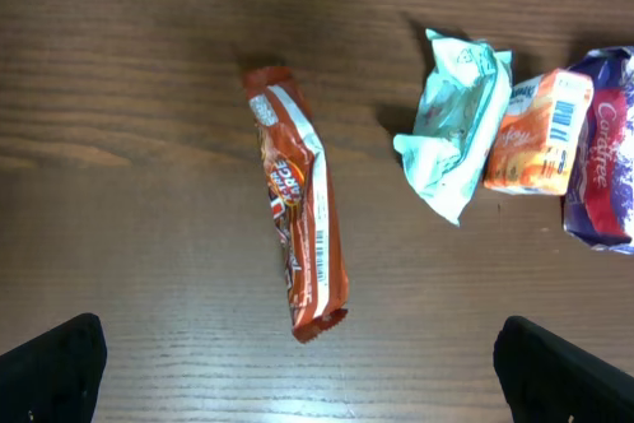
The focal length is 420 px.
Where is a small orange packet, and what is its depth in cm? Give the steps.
Position in the image: (530, 162)
Edge pixels: (522, 193), (557, 69)
Apparent size = √((557 − 522)² + (193 − 69)²) = 129 px
Real size ≈ 7.7 cm
Depth = focal length × real size / apparent size = 420 × 7.7 / 129 = 25.1 cm
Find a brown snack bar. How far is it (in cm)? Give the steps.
Position in the image: (292, 153)
Edge pixels: (274, 67), (326, 329)
Apparent size = √((326 − 274)² + (329 − 67)²) = 267 px
Real size ≈ 16.7 cm
Depth = focal length × real size / apparent size = 420 × 16.7 / 267 = 26.3 cm
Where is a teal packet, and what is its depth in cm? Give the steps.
Position in the image: (467, 87)
Edge pixels: (426, 202), (474, 42)
Apparent size = √((474 − 426)² + (202 − 42)²) = 167 px
Real size ≈ 10.3 cm
Depth = focal length × real size / apparent size = 420 × 10.3 / 167 = 25.9 cm
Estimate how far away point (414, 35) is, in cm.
29.4
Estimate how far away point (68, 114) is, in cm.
27.0
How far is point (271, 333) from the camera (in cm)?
27.9
